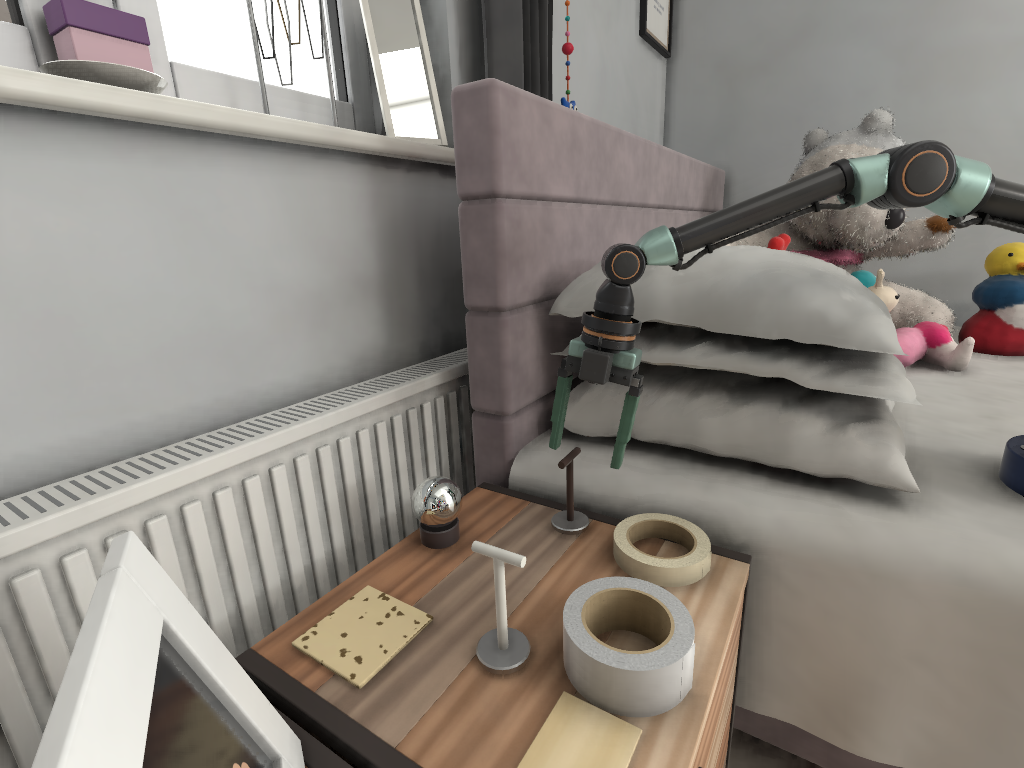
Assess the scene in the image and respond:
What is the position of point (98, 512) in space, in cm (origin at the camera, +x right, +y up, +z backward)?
(-37.9, -11.8, -46.3)

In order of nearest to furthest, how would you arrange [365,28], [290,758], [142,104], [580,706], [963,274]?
1. [290,758]
2. [580,706]
3. [142,104]
4. [365,28]
5. [963,274]

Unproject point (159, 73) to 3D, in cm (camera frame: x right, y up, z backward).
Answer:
(-48.3, 42.6, -69.2)

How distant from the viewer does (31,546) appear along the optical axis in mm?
427

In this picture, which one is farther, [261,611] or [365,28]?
[365,28]

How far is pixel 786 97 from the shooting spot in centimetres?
172.9

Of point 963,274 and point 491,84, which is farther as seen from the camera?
point 963,274

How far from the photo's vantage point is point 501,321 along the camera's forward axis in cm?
74.9

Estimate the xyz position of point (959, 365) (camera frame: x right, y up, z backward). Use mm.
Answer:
(993, 41, -1121)

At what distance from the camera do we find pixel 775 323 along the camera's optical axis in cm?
64.1

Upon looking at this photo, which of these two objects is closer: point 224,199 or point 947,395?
point 224,199

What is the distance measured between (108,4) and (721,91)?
1831 millimetres

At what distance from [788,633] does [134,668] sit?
692 mm

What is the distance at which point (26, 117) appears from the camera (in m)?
0.469

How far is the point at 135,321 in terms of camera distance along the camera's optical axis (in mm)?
562

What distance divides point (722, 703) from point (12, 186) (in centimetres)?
86.2

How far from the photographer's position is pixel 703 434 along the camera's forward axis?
72.6 cm

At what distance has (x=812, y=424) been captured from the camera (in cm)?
66.3

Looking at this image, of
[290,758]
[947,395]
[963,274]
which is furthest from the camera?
[963,274]

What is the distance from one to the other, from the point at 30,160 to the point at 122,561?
43.6 centimetres

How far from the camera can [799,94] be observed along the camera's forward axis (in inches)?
67.24

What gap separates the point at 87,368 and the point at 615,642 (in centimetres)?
61.0

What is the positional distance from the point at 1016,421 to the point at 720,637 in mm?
760
